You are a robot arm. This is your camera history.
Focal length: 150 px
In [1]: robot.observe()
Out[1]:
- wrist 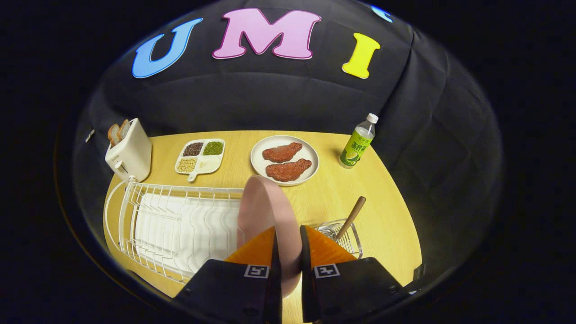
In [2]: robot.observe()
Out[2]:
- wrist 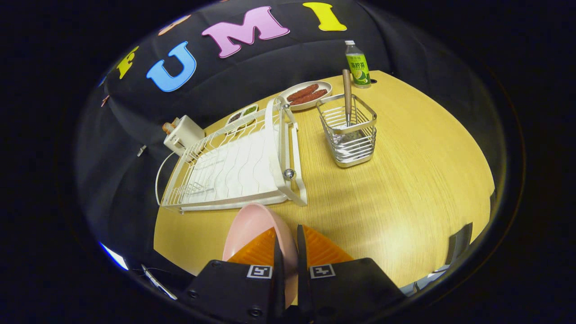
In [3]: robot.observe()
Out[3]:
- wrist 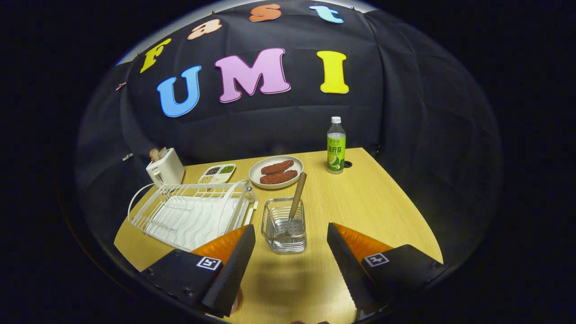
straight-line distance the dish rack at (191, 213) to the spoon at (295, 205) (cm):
34.8
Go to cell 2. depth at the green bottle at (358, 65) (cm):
29.0
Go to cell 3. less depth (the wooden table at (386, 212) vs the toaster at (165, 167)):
wooden table
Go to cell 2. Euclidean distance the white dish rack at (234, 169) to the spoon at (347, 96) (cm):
32.0
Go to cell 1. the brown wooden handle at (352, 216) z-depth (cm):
21.6
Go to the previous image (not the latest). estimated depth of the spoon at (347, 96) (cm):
20.4
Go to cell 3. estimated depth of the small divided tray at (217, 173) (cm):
56.8
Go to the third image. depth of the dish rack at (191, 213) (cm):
36.6
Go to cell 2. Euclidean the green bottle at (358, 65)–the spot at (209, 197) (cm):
60.2
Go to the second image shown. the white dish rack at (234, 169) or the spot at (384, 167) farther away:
white dish rack at (234, 169)
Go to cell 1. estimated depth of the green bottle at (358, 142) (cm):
36.4
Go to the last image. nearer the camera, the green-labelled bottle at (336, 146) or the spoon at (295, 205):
spoon
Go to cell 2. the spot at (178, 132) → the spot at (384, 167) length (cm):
63.3
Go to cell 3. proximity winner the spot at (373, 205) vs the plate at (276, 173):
spot at (373, 205)
